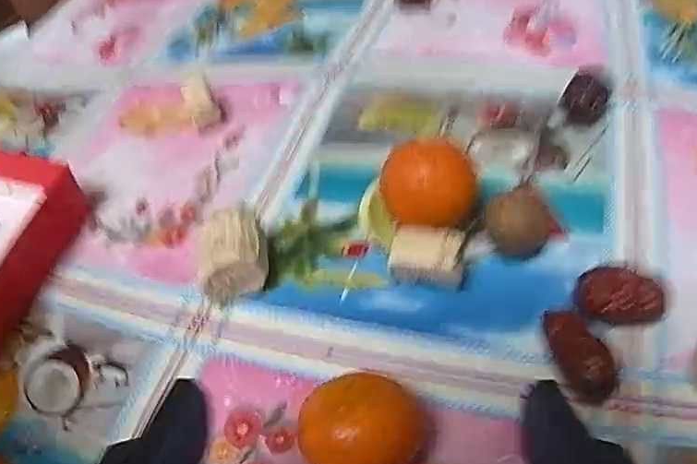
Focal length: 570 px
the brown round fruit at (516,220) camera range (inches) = 7.0
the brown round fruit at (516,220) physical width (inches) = 0.9
